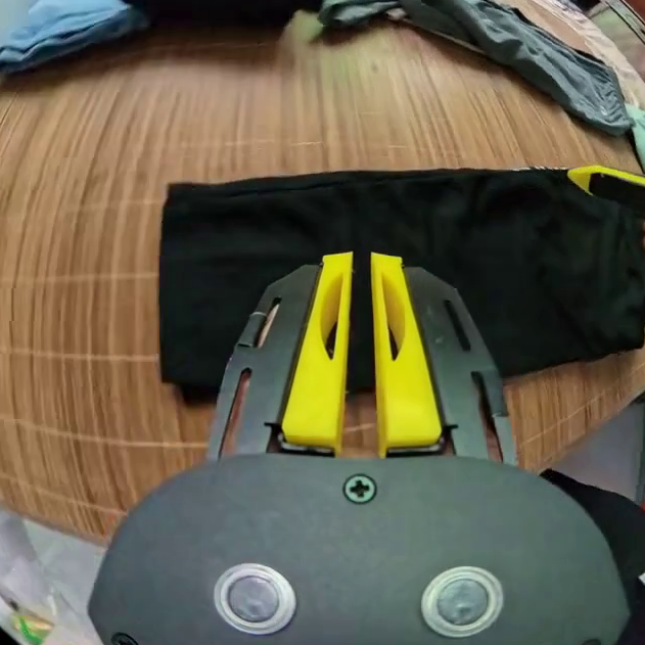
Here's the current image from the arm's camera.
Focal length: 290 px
camera to the spot at column 257, row 176 distance pls
Roughly 10.3 in.
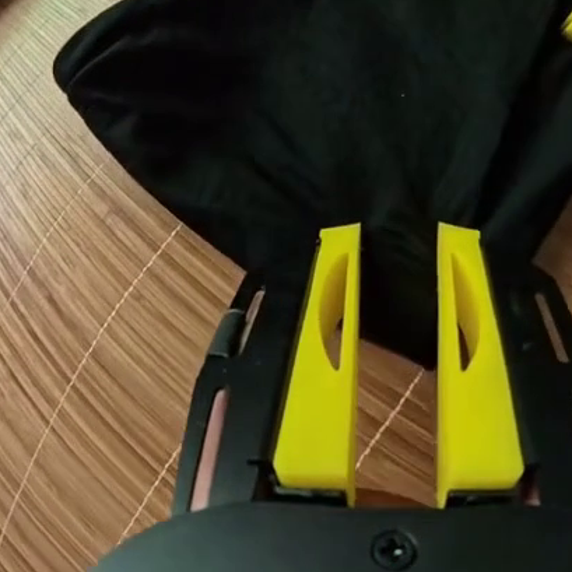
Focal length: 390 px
camera to the spot at column 69, row 67 distance pls
Roughly 7.3 in.
